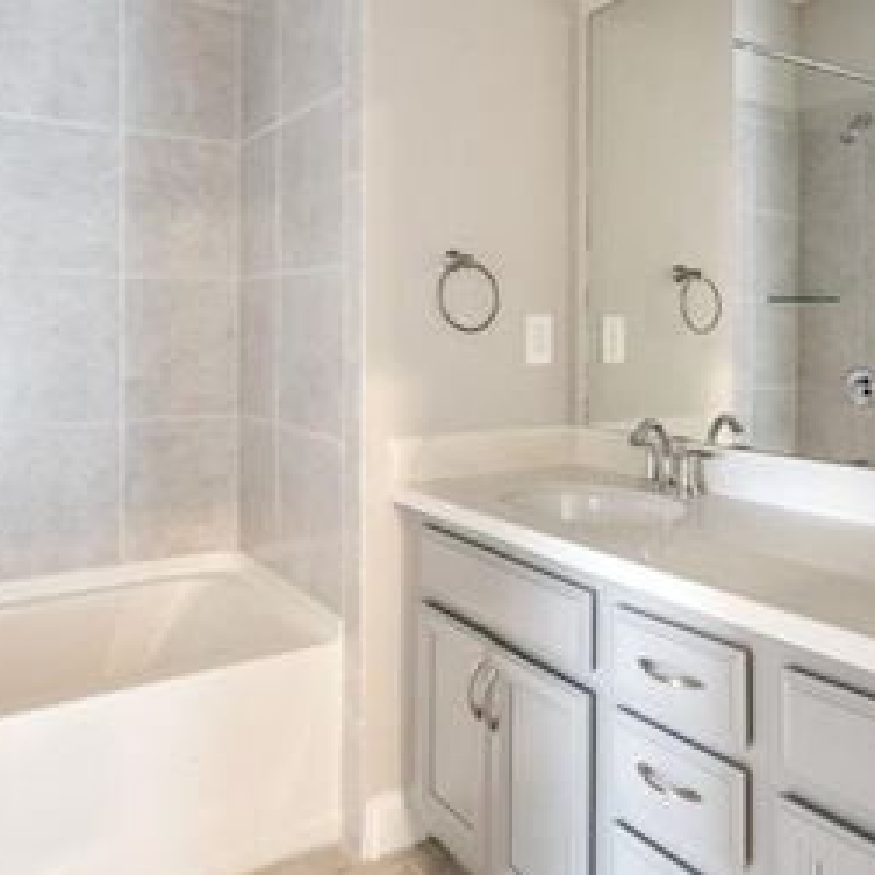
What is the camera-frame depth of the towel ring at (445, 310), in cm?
207.5
